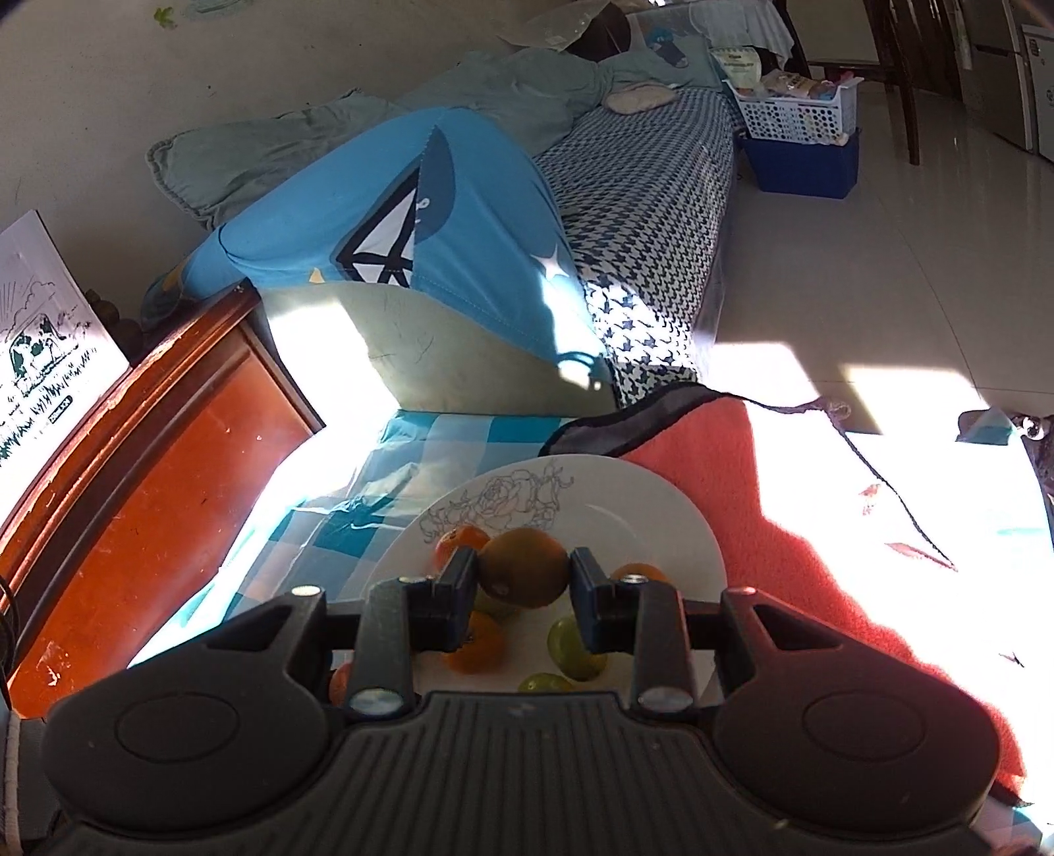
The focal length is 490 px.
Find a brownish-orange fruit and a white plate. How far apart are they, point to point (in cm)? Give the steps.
Brownish-orange fruit: at (525, 569), depth: about 13.2 cm
White plate: at (609, 506), depth: about 26.1 cm
Difference in the image plane: about 4.7 cm
Depth difference = 26.1 - 13.2 = 12.9 cm
Straight-line distance = sqrt(difference in the image plane^2 + depth difference^2) = sqrt(4.7^2 + 12.9^2) = 13.7 cm
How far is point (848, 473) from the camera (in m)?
0.212
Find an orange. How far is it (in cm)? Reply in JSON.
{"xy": [481, 655], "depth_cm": 20.7}
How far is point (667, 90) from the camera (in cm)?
114.6
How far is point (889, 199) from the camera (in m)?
1.063
